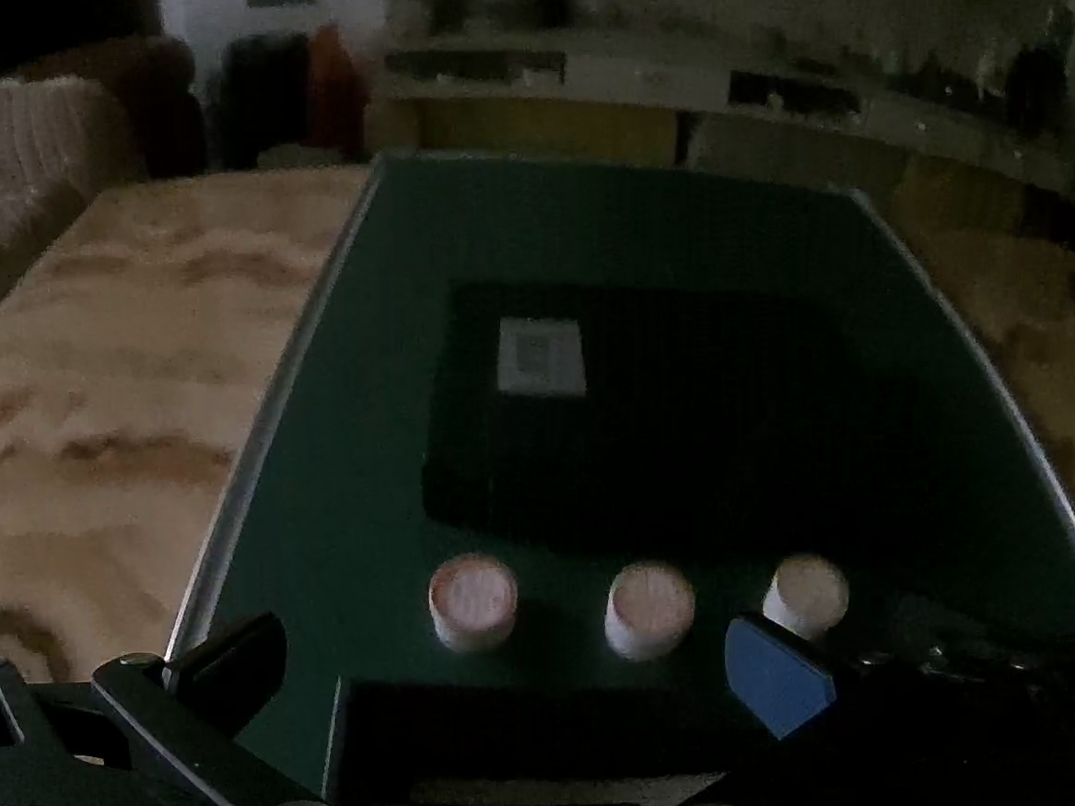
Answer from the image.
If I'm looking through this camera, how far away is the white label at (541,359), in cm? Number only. 38.6
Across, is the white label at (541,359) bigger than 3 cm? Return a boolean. True
